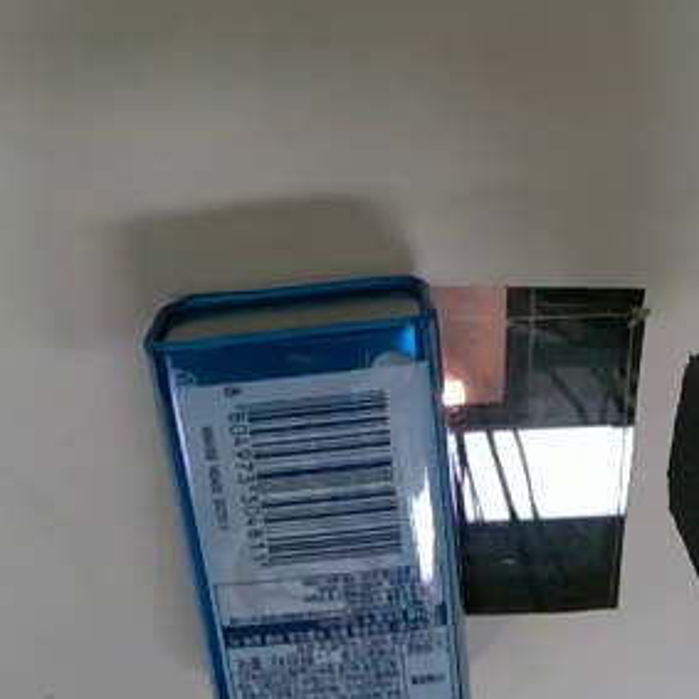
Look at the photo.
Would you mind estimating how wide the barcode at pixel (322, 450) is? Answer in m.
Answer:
I'd put it at 0.018 meters.
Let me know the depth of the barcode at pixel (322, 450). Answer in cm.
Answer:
12.8 centimeters.
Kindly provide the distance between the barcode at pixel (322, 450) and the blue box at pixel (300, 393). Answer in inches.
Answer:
About 0.3 inches apart.
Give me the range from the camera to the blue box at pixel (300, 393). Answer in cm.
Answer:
It's roughly 12.5 centimeters from the lens.
